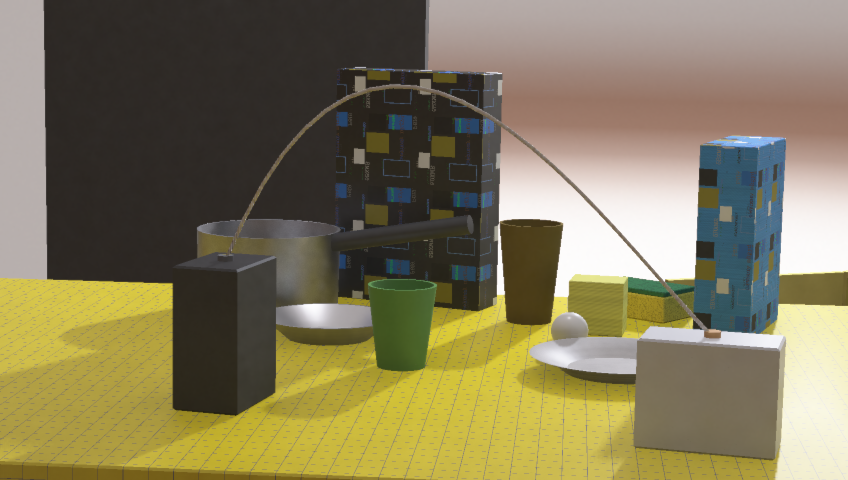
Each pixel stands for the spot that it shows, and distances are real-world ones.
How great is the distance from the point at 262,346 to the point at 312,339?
25.8 cm

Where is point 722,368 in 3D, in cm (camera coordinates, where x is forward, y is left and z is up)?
(138.1, -24.3, -10.5)

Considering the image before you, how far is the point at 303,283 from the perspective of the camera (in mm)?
1949

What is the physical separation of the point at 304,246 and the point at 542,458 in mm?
637

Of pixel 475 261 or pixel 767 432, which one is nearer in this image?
pixel 767 432

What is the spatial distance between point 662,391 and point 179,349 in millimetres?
427

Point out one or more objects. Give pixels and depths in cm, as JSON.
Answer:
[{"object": "cup", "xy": [530, 268], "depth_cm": 192.7}]

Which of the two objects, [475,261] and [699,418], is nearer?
[699,418]

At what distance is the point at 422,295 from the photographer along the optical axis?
65.93 inches

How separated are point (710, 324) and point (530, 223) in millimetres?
248

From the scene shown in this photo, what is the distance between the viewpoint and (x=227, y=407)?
149.6cm

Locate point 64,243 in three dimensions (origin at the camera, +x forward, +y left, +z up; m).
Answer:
(3.809, 0.808, -0.008)

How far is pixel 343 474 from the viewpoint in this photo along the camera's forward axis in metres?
1.318

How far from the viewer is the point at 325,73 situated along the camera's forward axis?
3704mm

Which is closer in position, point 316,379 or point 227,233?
point 316,379

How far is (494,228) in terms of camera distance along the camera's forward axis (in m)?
2.046

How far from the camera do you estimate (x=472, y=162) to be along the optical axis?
6.569ft

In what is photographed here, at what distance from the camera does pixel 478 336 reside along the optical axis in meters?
1.872
